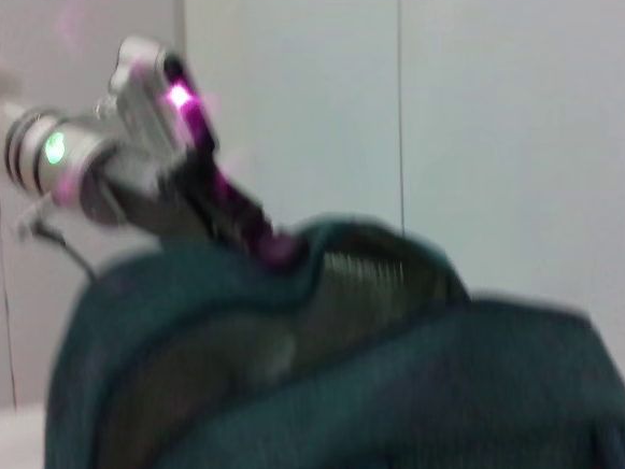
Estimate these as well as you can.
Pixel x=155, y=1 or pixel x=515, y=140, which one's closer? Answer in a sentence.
Pixel x=515, y=140 is nearer the lens.

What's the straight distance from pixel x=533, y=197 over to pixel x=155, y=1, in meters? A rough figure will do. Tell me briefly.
About 0.95m.

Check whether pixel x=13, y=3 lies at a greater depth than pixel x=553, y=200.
Yes.

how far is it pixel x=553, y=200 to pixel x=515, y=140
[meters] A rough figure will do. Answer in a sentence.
That's roughly 0.05m.

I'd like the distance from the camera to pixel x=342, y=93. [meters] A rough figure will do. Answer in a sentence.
The camera is 0.66m from pixel x=342, y=93.

